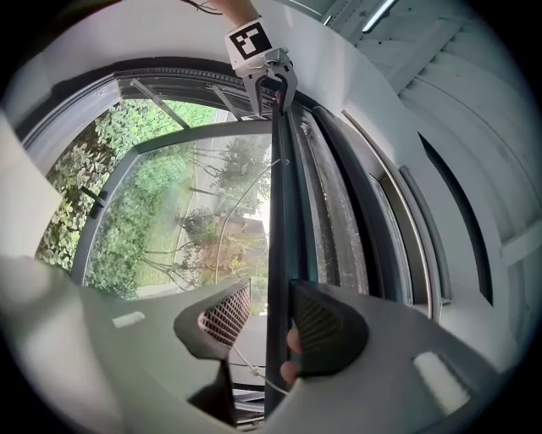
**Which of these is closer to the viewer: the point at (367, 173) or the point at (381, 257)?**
the point at (381, 257)

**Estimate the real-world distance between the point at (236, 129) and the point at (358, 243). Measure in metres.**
about 0.508 meters

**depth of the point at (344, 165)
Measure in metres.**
about 0.224 meters

